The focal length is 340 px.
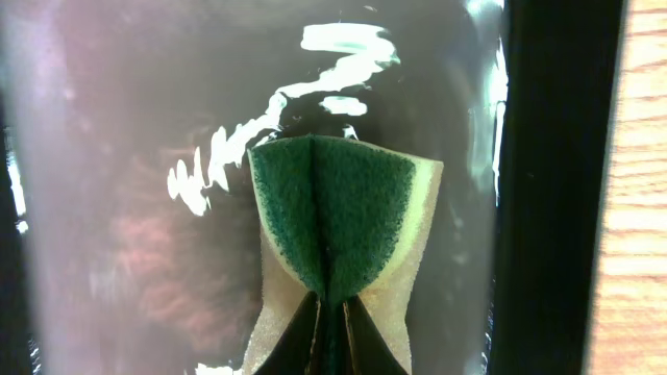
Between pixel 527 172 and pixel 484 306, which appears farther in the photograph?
pixel 484 306

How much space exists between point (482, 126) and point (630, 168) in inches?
2.36

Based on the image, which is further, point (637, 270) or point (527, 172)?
point (637, 270)

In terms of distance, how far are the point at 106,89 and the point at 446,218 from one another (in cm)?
12.8

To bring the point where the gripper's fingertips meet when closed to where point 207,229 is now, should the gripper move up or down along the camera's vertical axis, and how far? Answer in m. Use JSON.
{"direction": "up", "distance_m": 0.019}

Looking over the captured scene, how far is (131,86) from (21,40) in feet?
0.12

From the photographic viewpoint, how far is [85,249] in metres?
0.12

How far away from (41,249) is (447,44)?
6.39 inches

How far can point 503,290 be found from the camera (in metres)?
0.12

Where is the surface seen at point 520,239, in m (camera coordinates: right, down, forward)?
(0.064, 0.018, 0.113)

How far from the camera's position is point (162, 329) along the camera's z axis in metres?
0.13

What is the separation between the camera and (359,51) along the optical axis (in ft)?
0.38

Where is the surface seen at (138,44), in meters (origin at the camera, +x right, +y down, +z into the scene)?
(-0.065, -0.048, 0.113)

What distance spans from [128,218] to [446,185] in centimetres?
11.5

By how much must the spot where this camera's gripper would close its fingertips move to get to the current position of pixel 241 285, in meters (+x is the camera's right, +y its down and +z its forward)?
(-0.033, 0.002, 0.031)

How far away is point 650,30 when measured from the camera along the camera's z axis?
0.386 feet

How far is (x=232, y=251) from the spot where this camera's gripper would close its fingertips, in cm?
4.7

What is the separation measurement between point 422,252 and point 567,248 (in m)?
0.04

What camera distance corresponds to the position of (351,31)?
0.11 metres

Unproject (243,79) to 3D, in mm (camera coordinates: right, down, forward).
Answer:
(-30, -36, 115)

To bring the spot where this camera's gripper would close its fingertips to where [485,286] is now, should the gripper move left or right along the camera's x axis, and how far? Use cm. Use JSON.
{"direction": "right", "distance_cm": 5.9}

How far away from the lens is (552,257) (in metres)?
0.10

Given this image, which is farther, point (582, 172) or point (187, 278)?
point (187, 278)

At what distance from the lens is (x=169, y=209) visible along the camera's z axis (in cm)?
12.1

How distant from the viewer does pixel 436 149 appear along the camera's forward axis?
0.392ft
